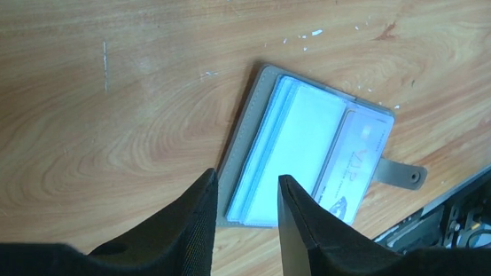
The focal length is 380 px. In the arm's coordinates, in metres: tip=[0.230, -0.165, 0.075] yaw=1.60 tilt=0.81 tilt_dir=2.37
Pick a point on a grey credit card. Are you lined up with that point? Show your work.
Grey credit card: at (361, 139)
Where the gripper would land if it went straight down: (171, 127)
Error right in the picture ≈ 0.147 m
Error up in the picture ≈ -0.036 m
Picture right, in the arm's axes = (cos(yaw), sin(yaw)) = (cos(1.60), sin(1.60)) = (-0.029, 1.000)
Picture up, in the arm's axes = (-sin(yaw), cos(yaw)) = (-1.000, -0.029)
Move = error right * picture right + error up * picture up = 0.147 * (-0.029, 1.000) + (-0.036) * (-1.000, -0.029) = (0.032, 0.148) m
Goal = tip + move = (0.230, -0.165) + (0.032, 0.148) = (0.262, -0.017) m
Length of the move = sqrt(0.032^2 + 0.148^2) = 0.151 m
Lined up (within 0.02 m)? 0.151 >= 0.02, so no
